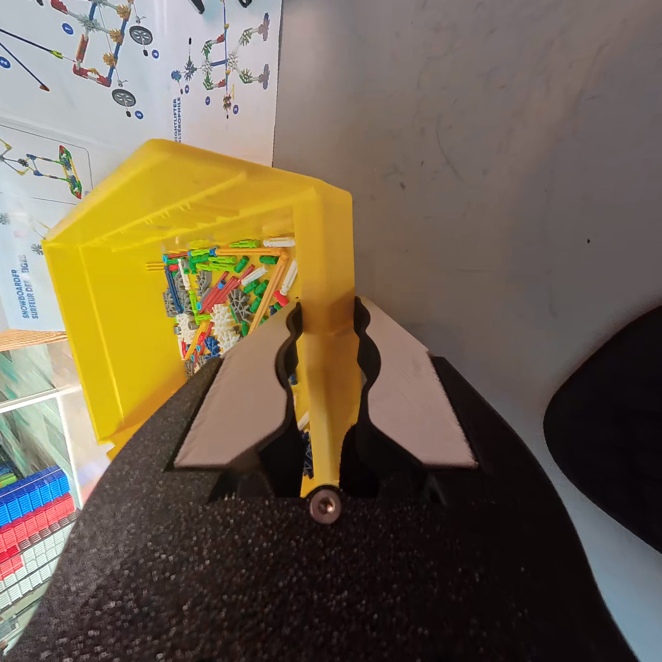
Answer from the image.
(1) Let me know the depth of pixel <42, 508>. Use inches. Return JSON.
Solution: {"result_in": 136.5}
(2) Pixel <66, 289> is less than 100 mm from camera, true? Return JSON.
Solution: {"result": false}
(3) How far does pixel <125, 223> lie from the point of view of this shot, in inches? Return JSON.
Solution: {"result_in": 7.3}
